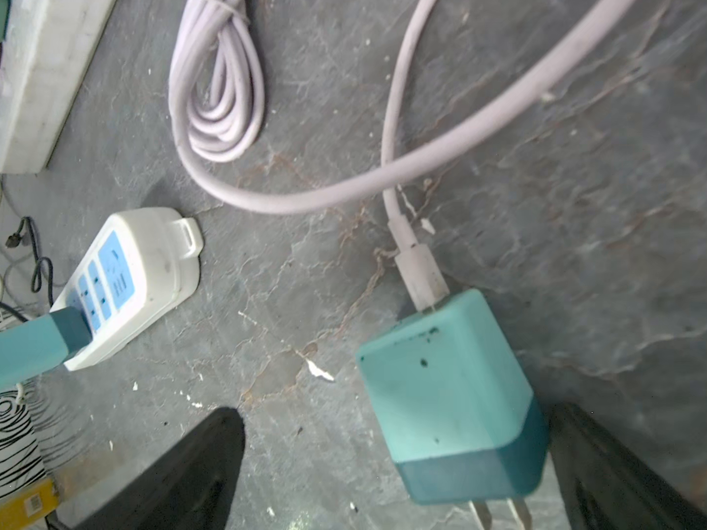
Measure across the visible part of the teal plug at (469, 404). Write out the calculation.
Real size ≈ 4.4 cm
Endpoints: (387, 444), (526, 378)
Apparent size = √((526 - 387)² + (444 - 378)²) = 154 px
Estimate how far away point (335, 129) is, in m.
0.125
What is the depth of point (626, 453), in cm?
7.3
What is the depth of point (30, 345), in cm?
19.6
